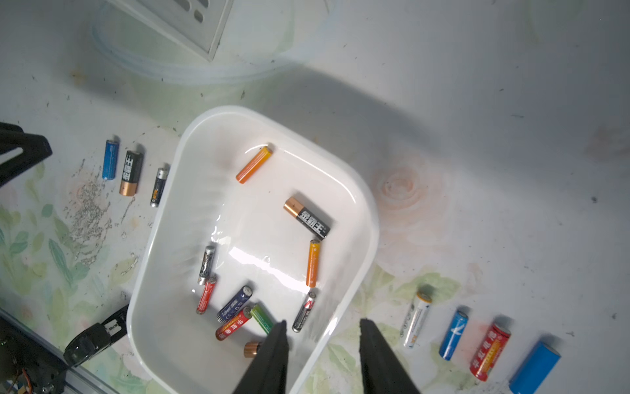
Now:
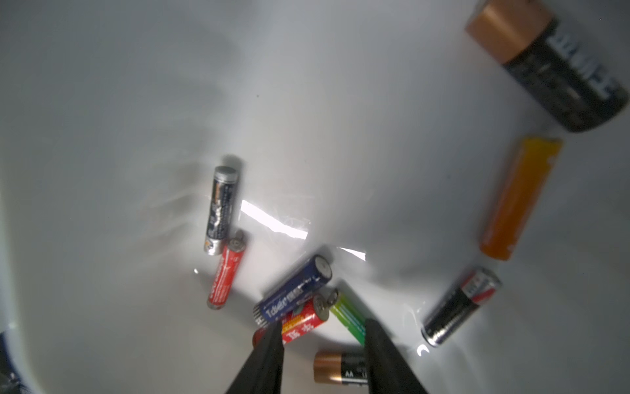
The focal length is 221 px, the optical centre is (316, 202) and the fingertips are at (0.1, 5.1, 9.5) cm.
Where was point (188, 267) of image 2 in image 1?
[189, 290]
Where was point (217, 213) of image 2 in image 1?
[204, 265]
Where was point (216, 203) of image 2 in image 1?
[204, 261]
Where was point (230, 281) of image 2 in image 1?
[208, 299]
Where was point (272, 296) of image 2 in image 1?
[225, 306]
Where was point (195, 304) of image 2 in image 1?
[190, 311]
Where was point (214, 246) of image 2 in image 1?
[202, 280]
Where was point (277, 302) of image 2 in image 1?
[226, 308]
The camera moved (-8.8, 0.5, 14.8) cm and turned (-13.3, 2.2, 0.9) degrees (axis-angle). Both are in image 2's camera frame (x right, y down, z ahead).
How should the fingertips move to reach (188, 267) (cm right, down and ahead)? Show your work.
In image 1: (189, 290)
Lens distortion: small, but non-square pixels can throw off triangulation
Depth: about 12.5 cm
Right of the camera: about -7.2 cm
Down from the camera: about 3.4 cm
From the fingertips = (right, down, depth) - fingertips = (-7.2, 3.4, 12.5) - (0.1, 5.1, 9.5) = (-7.3, -1.7, 3.0) cm
Is that point where the fingertips would close? no
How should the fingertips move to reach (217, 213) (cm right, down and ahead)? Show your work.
In image 1: (204, 265)
Lens distortion: small
With the camera's turn undone = (204, 265) rotated by (13.3, -2.2, -0.9) degrees = (198, 215)
Shift in x = 198 - 217 = -19 px
Pixels from centre = 198 - 316 = -118 px
Depth = (focal length * move right - pixels from centre * move ahead) / shift = (221 * (-8.8) - (-118) * 14.8) / (-19) = (-1944.8 - (-1746.4)) / (-19) = -198.4 / (-19) = 10.4 cm
Right of the camera = (x - centre x) * depth / focal length = (217 - 316) * 10.4 / 221 = -4.7 cm
Down from the camera = (y - centre y) * depth / focal length = (213 - 202) * 10.4 / 221 = 0.5 cm
From the fingertips = (right, down, depth) - fingertips = (-4.7, 0.5, 10.4) - (0.1, 5.1, 9.5) = (-4.8, -4.6, 0.9) cm
Is that point where the fingertips would close? no
